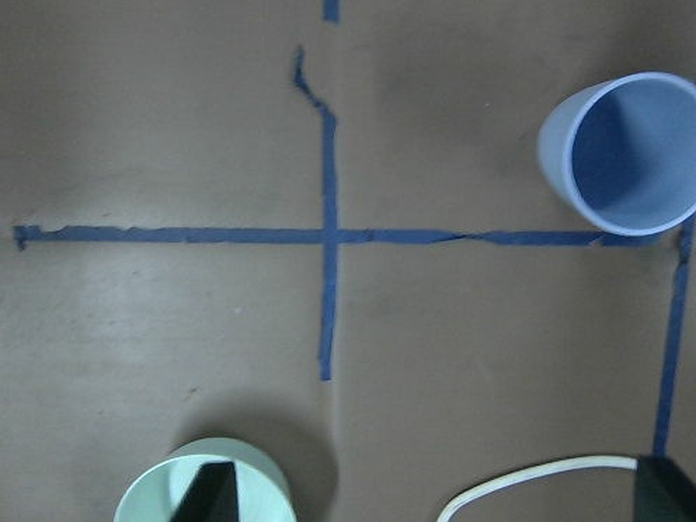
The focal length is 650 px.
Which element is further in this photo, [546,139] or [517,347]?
[517,347]

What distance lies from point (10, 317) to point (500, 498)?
360 mm

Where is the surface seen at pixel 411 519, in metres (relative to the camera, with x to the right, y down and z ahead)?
(0.046, 0.186, 0.473)

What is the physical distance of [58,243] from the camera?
437mm

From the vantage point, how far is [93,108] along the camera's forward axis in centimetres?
41.5

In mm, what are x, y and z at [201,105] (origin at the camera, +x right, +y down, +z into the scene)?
(-92, -98, 411)

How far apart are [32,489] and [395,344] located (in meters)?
0.278

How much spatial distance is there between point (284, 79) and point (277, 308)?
149 mm

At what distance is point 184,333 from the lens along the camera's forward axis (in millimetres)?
447

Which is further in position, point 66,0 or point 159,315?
point 159,315

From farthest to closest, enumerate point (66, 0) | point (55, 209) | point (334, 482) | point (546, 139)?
1. point (334, 482)
2. point (55, 209)
3. point (66, 0)
4. point (546, 139)

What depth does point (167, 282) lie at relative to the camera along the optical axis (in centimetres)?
43.9

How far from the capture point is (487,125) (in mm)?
405

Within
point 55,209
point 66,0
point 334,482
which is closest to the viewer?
point 66,0

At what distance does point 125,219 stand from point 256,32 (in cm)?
14.7

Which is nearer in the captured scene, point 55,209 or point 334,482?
point 55,209

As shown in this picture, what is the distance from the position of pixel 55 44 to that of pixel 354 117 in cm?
18.9

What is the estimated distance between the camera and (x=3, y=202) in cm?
43.2

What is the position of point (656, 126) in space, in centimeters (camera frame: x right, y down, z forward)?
(17.3, -7.5, 35.2)

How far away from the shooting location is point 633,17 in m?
0.385

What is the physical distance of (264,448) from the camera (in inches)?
18.28

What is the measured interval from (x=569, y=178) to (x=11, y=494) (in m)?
0.438

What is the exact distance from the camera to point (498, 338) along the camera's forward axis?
0.438 m
